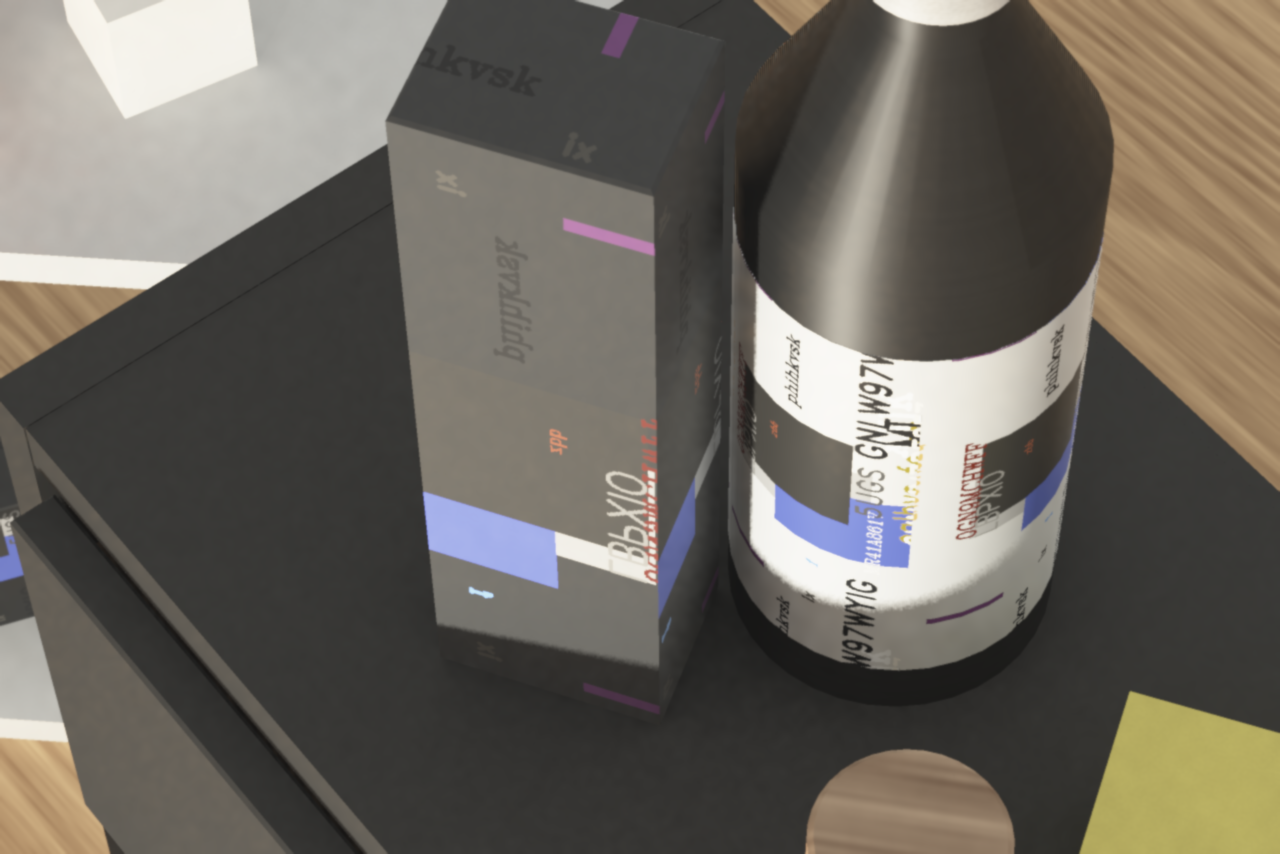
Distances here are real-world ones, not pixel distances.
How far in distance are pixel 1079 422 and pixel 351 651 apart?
16.8 cm

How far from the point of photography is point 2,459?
4.787ft

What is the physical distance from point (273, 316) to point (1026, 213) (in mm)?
236

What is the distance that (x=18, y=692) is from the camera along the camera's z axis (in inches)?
58.72

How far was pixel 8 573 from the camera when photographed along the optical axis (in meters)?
1.48

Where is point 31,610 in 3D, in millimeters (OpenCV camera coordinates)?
(-241, 73, 1506)

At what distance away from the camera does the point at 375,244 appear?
868 mm

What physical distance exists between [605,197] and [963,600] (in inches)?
6.05

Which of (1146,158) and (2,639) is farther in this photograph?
(1146,158)

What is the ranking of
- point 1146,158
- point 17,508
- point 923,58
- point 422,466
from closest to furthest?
point 923,58
point 422,466
point 17,508
point 1146,158

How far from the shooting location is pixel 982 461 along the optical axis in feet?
2.38

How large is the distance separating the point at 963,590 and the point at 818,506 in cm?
4.0

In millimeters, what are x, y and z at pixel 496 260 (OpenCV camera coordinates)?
(-26, -30, 679)

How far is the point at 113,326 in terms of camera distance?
0.85m

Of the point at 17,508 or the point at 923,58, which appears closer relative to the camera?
the point at 923,58

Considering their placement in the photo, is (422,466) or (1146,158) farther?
(1146,158)

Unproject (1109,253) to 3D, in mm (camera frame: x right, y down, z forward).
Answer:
(200, -74, 1627)

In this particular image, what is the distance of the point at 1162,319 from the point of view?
5.272 ft

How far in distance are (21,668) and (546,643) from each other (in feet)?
2.46

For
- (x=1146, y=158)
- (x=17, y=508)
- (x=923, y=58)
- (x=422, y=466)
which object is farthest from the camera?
(x=1146, y=158)

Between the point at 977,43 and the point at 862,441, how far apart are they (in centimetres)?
9.4

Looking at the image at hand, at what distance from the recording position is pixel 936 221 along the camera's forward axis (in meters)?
0.67

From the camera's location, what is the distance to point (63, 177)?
124.9 cm
